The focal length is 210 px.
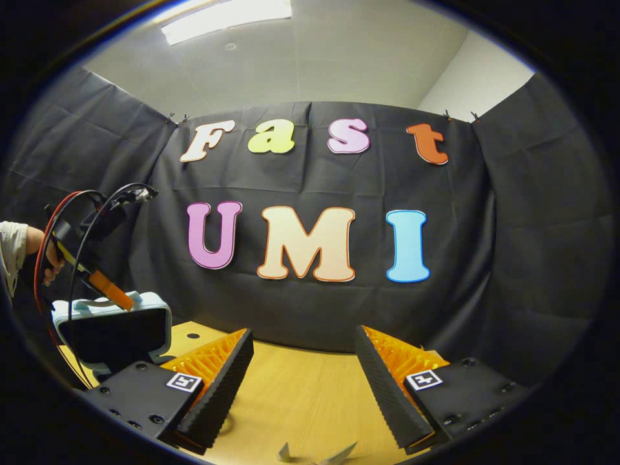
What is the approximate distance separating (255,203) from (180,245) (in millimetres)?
426

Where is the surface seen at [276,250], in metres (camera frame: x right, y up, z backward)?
(-0.125, -0.076, -0.763)

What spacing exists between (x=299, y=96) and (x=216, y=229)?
2232 millimetres

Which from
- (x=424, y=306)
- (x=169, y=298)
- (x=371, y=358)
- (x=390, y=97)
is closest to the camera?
(x=371, y=358)

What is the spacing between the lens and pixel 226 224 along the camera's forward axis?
2.570 ft

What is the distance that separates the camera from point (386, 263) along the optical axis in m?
0.71

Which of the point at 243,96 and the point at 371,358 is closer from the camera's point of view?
the point at 371,358

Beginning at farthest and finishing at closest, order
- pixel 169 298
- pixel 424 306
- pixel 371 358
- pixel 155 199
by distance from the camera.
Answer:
pixel 155 199
pixel 169 298
pixel 424 306
pixel 371 358

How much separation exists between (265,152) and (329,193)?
0.38 meters

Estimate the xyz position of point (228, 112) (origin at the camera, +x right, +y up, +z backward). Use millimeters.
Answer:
(-500, 851, -1001)

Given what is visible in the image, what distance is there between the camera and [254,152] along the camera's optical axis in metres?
0.89

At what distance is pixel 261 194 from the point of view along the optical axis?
0.82m

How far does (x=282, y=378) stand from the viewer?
0.49 meters

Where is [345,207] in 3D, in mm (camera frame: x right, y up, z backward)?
(136, 109, -782)

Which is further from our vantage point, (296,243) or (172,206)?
(172,206)

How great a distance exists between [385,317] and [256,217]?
2.180ft

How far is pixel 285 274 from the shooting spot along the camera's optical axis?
0.74m

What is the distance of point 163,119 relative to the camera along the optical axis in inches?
36.11

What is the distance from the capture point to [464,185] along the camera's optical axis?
0.72 meters

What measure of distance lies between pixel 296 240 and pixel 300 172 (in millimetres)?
332

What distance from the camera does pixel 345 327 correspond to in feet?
2.26

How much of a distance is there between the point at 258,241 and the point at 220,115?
38.03 inches
